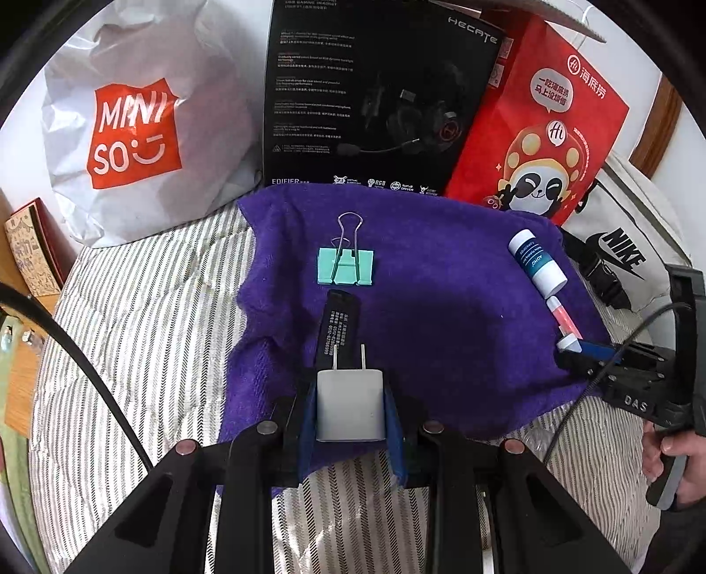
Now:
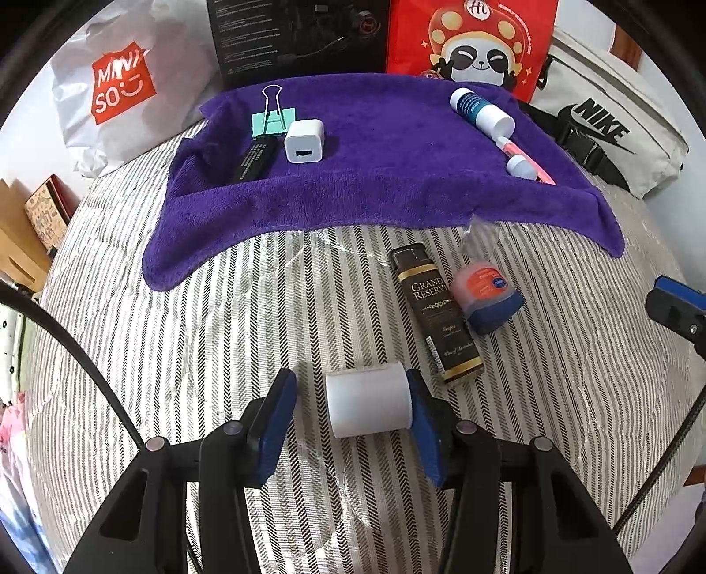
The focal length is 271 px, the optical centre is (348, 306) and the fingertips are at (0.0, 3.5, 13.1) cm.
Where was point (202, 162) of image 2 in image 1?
[274, 346]
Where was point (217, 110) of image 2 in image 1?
[270, 225]
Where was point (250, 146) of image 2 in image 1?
[327, 312]
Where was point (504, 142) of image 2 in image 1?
[555, 305]
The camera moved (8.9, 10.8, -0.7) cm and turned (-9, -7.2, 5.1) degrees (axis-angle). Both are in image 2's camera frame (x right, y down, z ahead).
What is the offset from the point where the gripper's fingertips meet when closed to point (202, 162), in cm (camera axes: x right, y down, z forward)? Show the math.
Same point in image 1: (274, 346)
Lens distortion: too large to triangulate
Depth by eye ≈ 15.7 cm
Right of the camera ≈ -10.7 cm
Down from the camera ≈ -10.6 cm
From the fingertips = (right, down, depth) - fingertips = (-10.7, -10.6, 15.7) - (0.0, 3.5, 13.1) = (-10.7, -14.1, 2.6) cm
Between the fingers? no
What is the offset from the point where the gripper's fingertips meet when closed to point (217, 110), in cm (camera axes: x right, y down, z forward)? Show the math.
Same point in image 1: (270, 225)
Lens distortion: too large to triangulate
Depth by eye ≈ 19.0 cm
Right of the camera ≈ -12.8 cm
Down from the camera ≈ -19.1 cm
From the fingertips = (right, down, depth) - fingertips = (-12.8, -19.1, 19.0) - (0.0, 3.5, 13.1) = (-12.8, -22.6, 5.9) cm
Between the fingers? no
